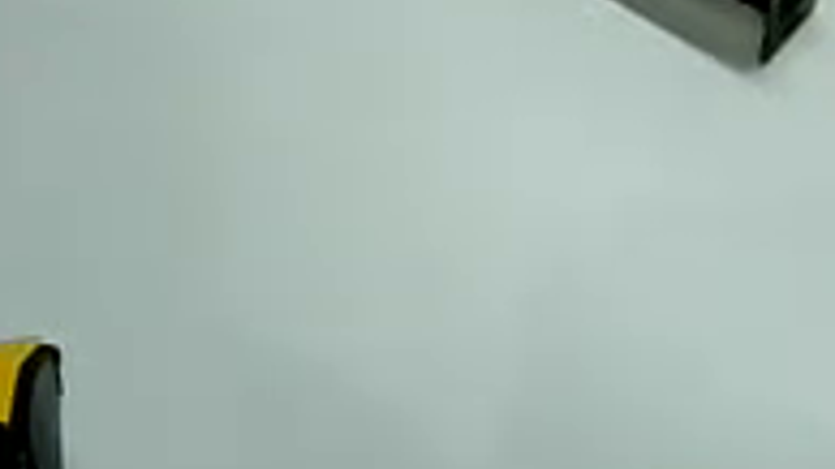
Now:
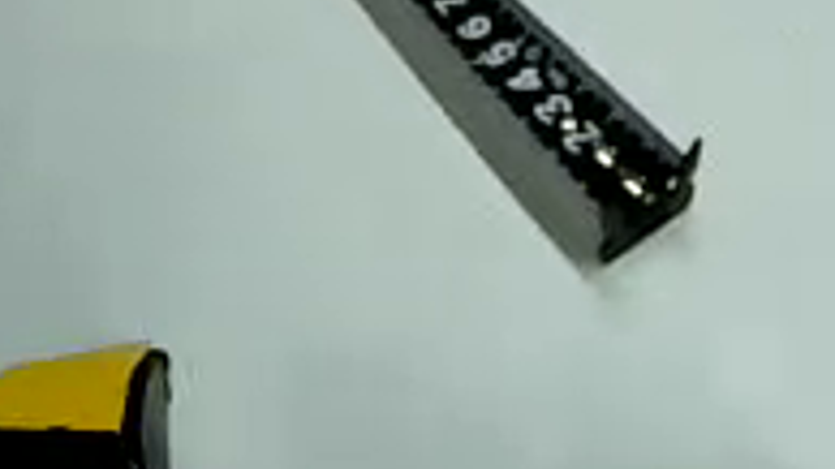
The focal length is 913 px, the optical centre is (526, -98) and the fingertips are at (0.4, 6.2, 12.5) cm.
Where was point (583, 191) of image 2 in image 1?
[736, 4]
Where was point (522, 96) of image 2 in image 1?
out of view
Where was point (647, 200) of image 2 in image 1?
[784, 2]
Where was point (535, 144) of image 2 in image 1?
out of view
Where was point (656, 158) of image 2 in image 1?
out of view
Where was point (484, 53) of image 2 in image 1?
out of view
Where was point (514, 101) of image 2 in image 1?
out of view
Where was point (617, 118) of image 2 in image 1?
out of view
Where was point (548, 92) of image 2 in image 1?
out of view
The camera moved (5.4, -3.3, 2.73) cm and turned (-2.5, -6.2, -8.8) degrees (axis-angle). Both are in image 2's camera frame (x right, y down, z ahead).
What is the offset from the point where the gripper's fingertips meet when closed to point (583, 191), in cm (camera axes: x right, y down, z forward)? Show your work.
Match in image 1: (736, 4)
Lens distortion: small
Without the rotation = (736, 4) rotated by (2.5, 6.2, 8.8) degrees = (826, 6)
Shift in x = 826 - 583 = 243 px
Pixels from centre = 826 - 526 = 300 px
Depth = (focal length * move right - pixels from centre * move ahead) / shift = (913 * 5.4 - 300 * 2.73) / 243 = (4930.2 - 819) / 243 = 4111.2 / 243 = 16.9 cm
Right of the camera: about 1.1 cm
Down from the camera: about 5.6 cm
Offset = (right, down, depth) - fingertips = (1.1, 5.6, 16.9) - (0.4, 6.2, 12.5) = (0.7, -0.6, 4.4) cm
Between the fingers? no
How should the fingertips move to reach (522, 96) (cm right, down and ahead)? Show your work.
Match in image 1: out of view, so can't triangulate
Estimated depth: about 19.3 cm
Right of the camera = (x - centre x) * depth / focal length = (522 - 526) * 19.3 / 913 = -0.1 cm
Down from the camera = (y - centre y) * depth / focal length = (96 - (-98)) * 19.3 / 913 = 4.1 cm
Offset = (right, down, depth) - fingertips = (-0.1, 4.1, 19.3) - (0.4, 6.2, 12.5) = (-0.5, -2.1, 6.8) cm
Between the fingers? no
